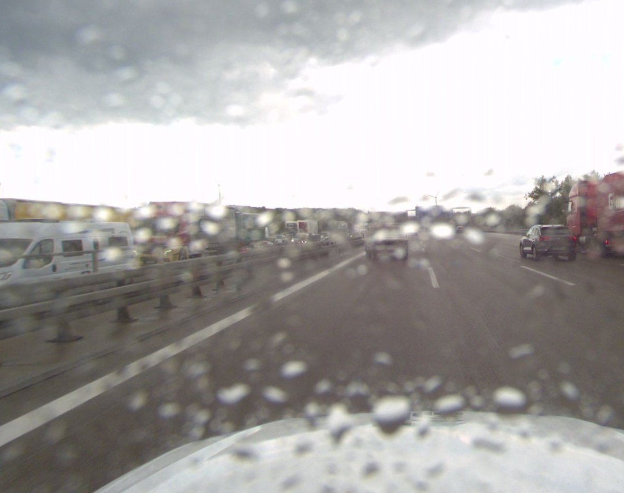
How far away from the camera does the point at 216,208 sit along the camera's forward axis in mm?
36909

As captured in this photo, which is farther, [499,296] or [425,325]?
[499,296]

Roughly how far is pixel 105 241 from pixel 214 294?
797cm

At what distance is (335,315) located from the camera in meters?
8.69

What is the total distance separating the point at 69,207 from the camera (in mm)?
34895

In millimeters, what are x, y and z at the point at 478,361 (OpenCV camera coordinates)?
(1867, 1268, 5328)

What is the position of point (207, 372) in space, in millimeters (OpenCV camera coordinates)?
(-1021, 1295, 5612)

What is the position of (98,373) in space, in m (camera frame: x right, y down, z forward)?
(-2.14, 1.30, 5.87)

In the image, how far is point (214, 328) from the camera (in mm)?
8045

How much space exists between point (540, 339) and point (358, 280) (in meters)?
8.25

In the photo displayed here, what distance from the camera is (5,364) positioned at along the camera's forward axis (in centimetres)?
621

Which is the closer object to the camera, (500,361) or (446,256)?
(500,361)

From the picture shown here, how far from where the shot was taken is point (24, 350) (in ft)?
22.0

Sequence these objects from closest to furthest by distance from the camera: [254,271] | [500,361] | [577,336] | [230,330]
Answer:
1. [500,361]
2. [577,336]
3. [230,330]
4. [254,271]

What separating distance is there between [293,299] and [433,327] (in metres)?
4.22

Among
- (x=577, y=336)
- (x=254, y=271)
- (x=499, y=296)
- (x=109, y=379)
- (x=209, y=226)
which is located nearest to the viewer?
(x=109, y=379)

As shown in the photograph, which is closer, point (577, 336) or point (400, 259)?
point (577, 336)

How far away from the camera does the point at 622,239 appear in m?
19.2

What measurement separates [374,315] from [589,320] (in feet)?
11.4

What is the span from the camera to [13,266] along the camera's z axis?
14722 mm

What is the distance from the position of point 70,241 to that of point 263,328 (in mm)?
10655

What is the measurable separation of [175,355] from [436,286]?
7285 millimetres

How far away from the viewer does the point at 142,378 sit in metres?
5.59
